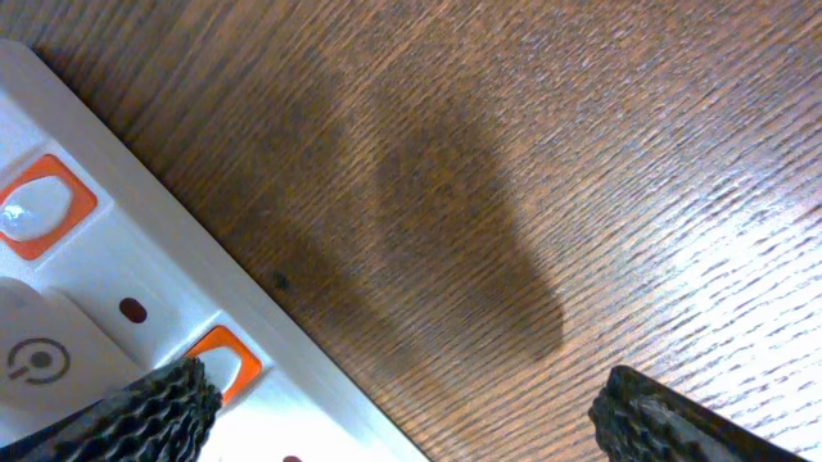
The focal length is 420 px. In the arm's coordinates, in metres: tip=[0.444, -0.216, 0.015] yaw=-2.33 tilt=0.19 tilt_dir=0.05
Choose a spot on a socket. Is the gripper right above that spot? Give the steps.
Socket: pixel (77, 268)
Where the gripper would land: (419, 326)
Offset right in the image ≈ -0.081 m
Offset up in the image ≈ 0.023 m
Image right, in the arm's axes = (cos(yaw), sin(yaw)) = (cos(-2.33), sin(-2.33)) = (-0.688, -0.725)
Image up, in the arm's axes = (-sin(yaw), cos(yaw)) = (0.725, -0.688)
Move = offset right · image right + offset up · image up = -0.081 · (-0.688, -0.725) + 0.023 · (0.725, -0.688) = (0.072, 0.043) m
New position = tip + move = (0.444, -0.216) + (0.072, 0.043) = (0.516, -0.173) m
Distance to move = √(0.072² + 0.043²) = 0.084 m
Lined up (within 0.02 m)? 0.084 ≥ 0.02, so no
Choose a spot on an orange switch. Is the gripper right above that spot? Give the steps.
Orange switch: pixel (220, 359)
Where the gripper would land: (419, 326)
Offset right in the image ≈ -0.047 m
Offset up in the image ≈ -0.001 m
Image right, in the arm's axes = (cos(yaw), sin(yaw)) = (cos(-2.33), sin(-2.33)) = (-0.688, -0.725)
Image up, in the arm's axes = (-sin(yaw), cos(yaw)) = (0.725, -0.688)
Move = offset right · image right + offset up · image up = -0.047 · (-0.688, -0.725) + (-0.001) · (0.725, -0.688) = (0.032, 0.035) m
New position = tip + move = (0.444, -0.216) + (0.032, 0.035) = (0.476, -0.181) m
Distance to move = √(0.032² + 0.035²) = 0.047 m
Lined up (within 0.02 m)? 0.047 ≥ 0.02, so no
